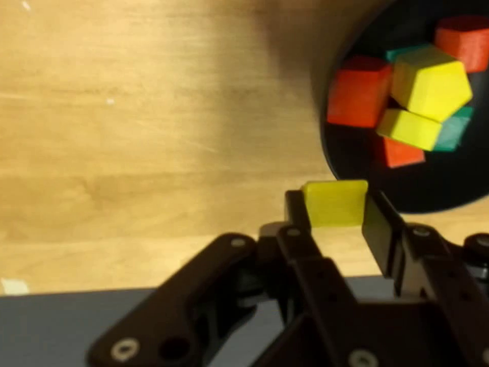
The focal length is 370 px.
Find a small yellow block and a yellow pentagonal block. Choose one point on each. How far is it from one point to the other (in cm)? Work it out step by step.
Small yellow block: pixel (335, 198), depth ≈ 16.0 cm
Yellow pentagonal block: pixel (431, 87), depth ≈ 22.4 cm
Gap in the image plane ≈ 9.3 cm
Depth gap = 22.4 - 16.0 = 6.4 cm
Straight-line distance = √(gap in the image plane² + depth gap²) = √(9.3² + 6.4²) = 11.3 cm
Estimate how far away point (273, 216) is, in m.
0.361
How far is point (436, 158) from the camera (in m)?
0.313
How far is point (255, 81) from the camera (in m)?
0.283
